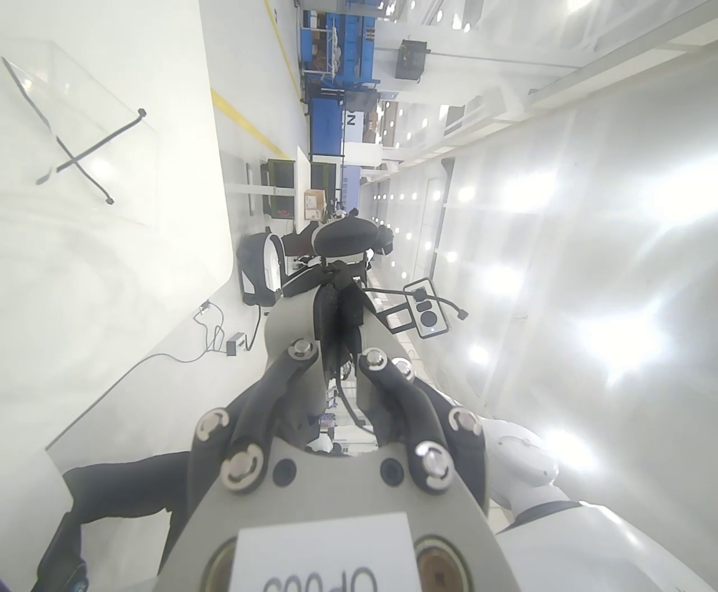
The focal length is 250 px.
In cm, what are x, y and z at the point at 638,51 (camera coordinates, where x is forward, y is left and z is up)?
(319.7, -375.5, 310.7)

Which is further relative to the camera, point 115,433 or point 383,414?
point 115,433

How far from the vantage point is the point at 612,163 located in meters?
3.378

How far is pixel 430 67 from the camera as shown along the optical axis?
470.0cm

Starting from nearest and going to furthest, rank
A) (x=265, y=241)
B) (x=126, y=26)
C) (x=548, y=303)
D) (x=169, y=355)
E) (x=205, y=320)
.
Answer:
1. (x=126, y=26)
2. (x=169, y=355)
3. (x=205, y=320)
4. (x=265, y=241)
5. (x=548, y=303)

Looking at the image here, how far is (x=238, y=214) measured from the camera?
2198 millimetres

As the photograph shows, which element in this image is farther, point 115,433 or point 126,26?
point 115,433

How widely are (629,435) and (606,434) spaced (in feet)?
0.712

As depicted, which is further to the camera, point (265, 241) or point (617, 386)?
point (617, 386)

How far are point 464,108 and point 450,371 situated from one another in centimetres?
551.7

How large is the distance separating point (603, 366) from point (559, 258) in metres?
1.603

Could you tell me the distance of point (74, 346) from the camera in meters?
0.205

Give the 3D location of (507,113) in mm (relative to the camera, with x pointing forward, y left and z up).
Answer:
(4356, -2823, 3143)

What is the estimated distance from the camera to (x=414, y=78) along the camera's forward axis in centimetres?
477.0

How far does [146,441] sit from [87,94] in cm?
151.7

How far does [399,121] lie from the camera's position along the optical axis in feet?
20.389

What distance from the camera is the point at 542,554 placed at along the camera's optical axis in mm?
291

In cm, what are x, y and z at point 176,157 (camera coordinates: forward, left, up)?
(33.3, 22.4, 18.1)

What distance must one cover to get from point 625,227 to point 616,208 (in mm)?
287

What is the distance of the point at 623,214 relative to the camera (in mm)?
3245

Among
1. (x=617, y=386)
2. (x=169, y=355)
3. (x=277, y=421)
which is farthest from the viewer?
(x=617, y=386)

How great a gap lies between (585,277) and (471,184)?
2.771 m

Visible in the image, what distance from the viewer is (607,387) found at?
3.313m
